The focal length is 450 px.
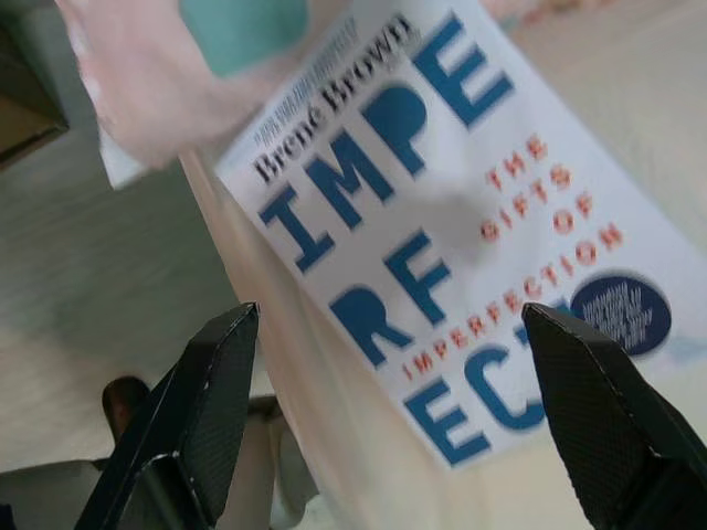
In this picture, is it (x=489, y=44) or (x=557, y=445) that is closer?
(x=557, y=445)

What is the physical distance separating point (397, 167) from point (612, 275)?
10.9 cm

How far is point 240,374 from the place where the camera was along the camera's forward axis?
97 mm

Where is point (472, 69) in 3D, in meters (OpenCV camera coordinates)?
(0.050, -0.079, 0.189)

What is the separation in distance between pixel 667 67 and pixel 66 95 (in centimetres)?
74.7

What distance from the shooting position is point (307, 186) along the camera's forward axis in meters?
0.22

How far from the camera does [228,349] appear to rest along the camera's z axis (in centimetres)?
9.0

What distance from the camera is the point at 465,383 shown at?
0.21m

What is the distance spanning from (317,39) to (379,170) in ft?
0.20

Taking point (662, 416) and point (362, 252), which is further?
point (362, 252)

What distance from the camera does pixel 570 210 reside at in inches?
7.83

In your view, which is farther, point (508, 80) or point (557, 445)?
point (508, 80)

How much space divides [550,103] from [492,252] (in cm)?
6.9

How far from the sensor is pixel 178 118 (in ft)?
0.66

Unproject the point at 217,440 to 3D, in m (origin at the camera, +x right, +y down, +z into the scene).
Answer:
(-0.024, 0.032, 0.079)

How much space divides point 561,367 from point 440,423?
12.9 centimetres

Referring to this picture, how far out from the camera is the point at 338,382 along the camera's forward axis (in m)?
0.21

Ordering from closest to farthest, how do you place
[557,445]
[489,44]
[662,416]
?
1. [662,416]
2. [557,445]
3. [489,44]

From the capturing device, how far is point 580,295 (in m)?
0.20

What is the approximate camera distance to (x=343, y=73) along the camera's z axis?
0.20 metres

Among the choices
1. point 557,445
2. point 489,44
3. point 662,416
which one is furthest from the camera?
point 489,44

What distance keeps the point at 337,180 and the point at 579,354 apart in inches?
5.95

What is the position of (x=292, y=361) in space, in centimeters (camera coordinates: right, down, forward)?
(-3.0, 5.1, 22.0)
